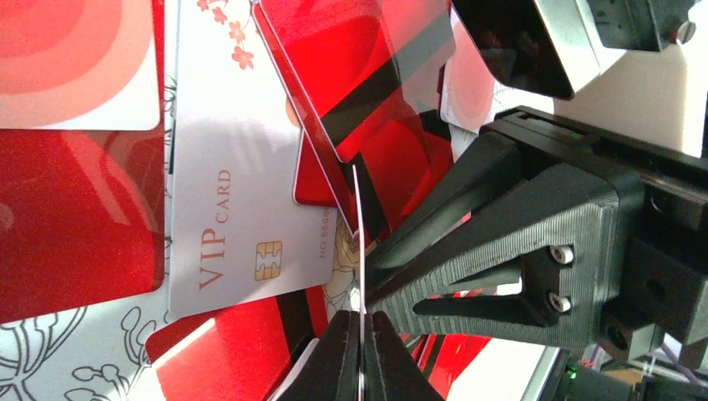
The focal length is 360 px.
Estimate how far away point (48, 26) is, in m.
0.065
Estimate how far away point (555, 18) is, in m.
0.092
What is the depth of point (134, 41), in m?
0.075
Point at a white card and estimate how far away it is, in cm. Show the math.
Position in the image: (251, 240)
Edges: (251, 300), (260, 37)
Size in the image = √((260 - 251)² + (300 - 37)²) = 263 px
Physical size ≈ 7.3 cm
Distance from the camera = focal length × physical size / size in the image = 360 × 7.3 / 263 = 10.0 cm
